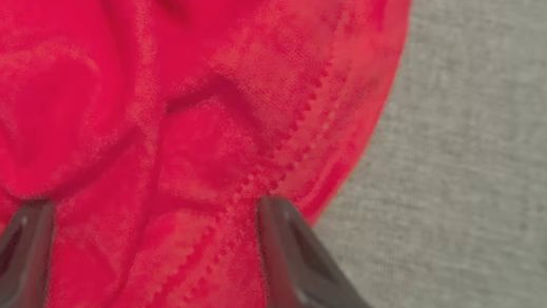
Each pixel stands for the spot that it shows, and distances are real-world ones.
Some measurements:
The distance separating the spot at column 526, row 49 and the spot at column 435, row 94 is roughly 2.0 centimeters.
The distance from the camera to the spot at column 528, row 237 is 9.5 centimeters.
The depth at the spot at column 526, row 1 is 11.6 centimeters.
The distance from the camera to the spot at column 435, row 94 comes out to 10.6 centimeters.
